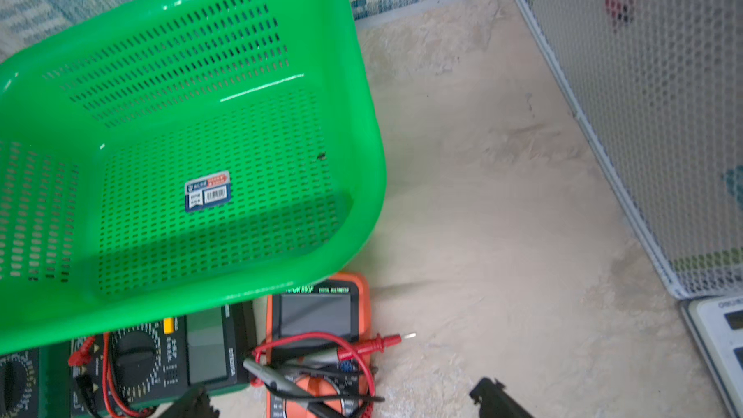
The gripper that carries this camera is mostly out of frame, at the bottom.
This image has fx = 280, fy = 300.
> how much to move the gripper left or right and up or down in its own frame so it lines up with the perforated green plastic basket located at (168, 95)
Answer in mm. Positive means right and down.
(-201, -90)
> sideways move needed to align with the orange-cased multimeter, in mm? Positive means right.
-13
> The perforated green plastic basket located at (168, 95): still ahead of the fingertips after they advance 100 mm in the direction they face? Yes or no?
yes
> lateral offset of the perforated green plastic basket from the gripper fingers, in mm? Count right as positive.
-201
